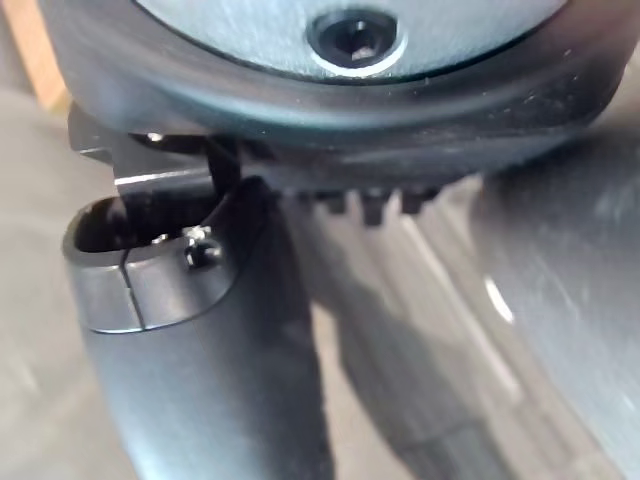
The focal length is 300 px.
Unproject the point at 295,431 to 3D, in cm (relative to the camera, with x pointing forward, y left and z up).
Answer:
(6.8, 0.7, -4.2)

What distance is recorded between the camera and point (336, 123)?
5.0cm

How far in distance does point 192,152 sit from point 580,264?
8.1 cm

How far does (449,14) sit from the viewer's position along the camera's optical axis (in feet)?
0.141

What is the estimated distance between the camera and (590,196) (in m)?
0.077

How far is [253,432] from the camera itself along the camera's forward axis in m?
0.061

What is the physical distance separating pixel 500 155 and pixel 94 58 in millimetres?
71

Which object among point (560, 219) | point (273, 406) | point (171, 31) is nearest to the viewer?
point (171, 31)

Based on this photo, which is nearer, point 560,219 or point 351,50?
point 351,50

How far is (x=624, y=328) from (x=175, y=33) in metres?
0.105

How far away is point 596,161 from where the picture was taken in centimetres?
7.2

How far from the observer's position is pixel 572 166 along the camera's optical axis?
0.073 meters

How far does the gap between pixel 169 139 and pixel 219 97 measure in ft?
0.047

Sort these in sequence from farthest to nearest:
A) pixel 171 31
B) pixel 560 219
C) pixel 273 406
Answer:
pixel 560 219 → pixel 273 406 → pixel 171 31

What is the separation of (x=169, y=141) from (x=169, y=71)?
0.014 metres

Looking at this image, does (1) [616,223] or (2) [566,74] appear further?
(1) [616,223]

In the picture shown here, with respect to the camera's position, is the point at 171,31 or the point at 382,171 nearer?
the point at 171,31

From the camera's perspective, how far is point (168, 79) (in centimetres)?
4.4

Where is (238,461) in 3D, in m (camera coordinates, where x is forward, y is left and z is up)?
(0.060, 0.017, -0.043)

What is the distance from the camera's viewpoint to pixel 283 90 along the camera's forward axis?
0.153ft

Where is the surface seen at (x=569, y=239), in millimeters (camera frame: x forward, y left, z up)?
(101, -82, 2)

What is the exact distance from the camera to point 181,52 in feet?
0.140
